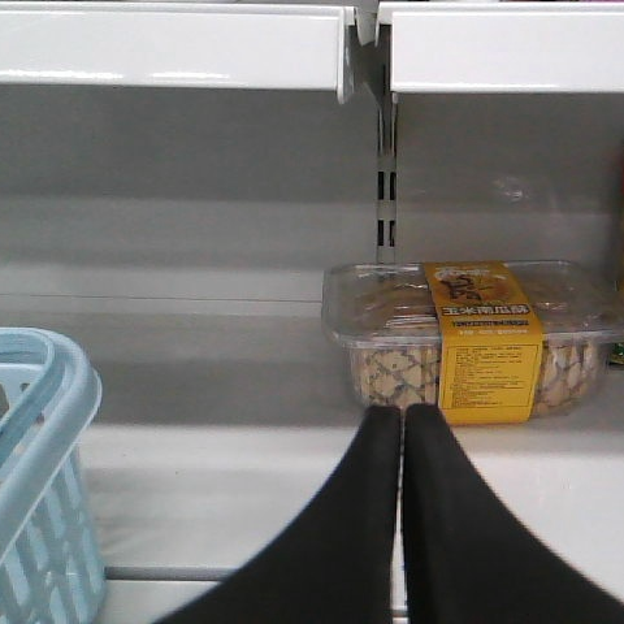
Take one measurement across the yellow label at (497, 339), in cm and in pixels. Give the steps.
Real size ≈ 7.2 cm
Endpoints: (442, 346), (543, 334)
Size in pixels = √((543 - 442)² + (346 - 334)²) = 102 px
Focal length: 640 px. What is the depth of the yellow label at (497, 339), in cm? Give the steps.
Depth = focal length · real size / size in pixels = 640 · 7.2 / 102 = 45.2 cm
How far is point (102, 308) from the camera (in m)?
0.70
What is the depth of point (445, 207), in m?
0.64
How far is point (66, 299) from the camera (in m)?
0.69
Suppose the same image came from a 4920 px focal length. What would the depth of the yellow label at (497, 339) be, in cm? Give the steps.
Depth = focal length · real size / size in pixels = 4920 · 7.2 / 102 = 347.3 cm
